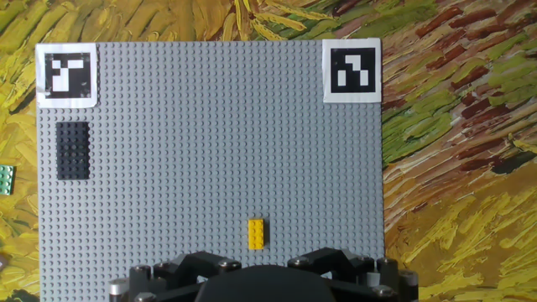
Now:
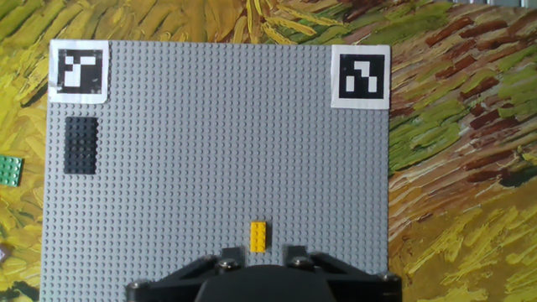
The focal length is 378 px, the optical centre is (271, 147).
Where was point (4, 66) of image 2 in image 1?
out of view
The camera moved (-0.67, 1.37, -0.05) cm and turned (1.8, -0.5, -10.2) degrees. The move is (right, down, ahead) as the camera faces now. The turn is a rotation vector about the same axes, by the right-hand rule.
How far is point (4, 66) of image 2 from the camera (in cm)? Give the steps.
Match in image 1: out of view, so can't triangulate
Depth by eye ≈ 42.3 cm
